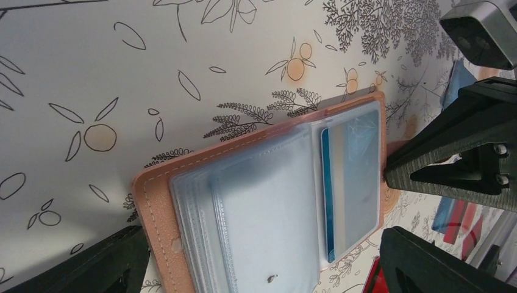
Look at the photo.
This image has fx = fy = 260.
Which way should I jog the tool to line it up with the card holder at (232,207), left or right?
Options: left | right
=> left
For the card holder at (232,207), give the up-or-down offset from the gripper's boresight in the wrist image.
=> Up: 0.005 m.
which direction should the robot hand go, and how much, to face the blue credit card at (350,148) straight on
Options: right: 0.050 m, up: 0.006 m | left: 0.050 m, up: 0.006 m
=> right: 0.050 m, up: 0.006 m
How far forward along the tool axis does the card holder at (232,207) sit relative to the gripper's fingertips?
Options: 0.013 m | 0.023 m | 0.040 m
=> 0.013 m
How far forward, along the gripper's axis, is the blue credit card at (350,148) from the tips of the jaws?
Options: 0.125 m | 0.067 m | 0.432 m | 0.232 m
=> 0.067 m
